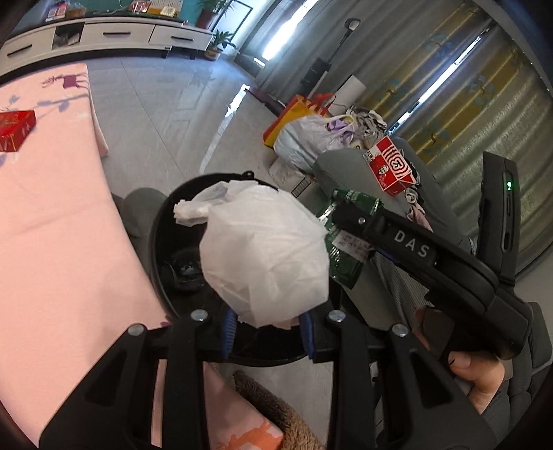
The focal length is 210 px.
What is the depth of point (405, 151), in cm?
103.9
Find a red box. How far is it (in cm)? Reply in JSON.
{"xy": [384, 160], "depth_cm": 67.7}
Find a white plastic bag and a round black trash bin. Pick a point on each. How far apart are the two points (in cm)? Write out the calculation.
White plastic bag: at (263, 255), depth ≈ 8.0 cm
Round black trash bin: at (181, 288), depth ≈ 29.3 cm
Gap in the image plane ≈ 15.6 cm
Depth gap = 29.3 - 8.0 = 21.3 cm
Total distance = √(gap in the image plane² + depth gap²) = √(15.6² + 21.3²) = 26.4 cm
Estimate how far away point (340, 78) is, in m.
1.477
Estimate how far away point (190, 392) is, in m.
0.041
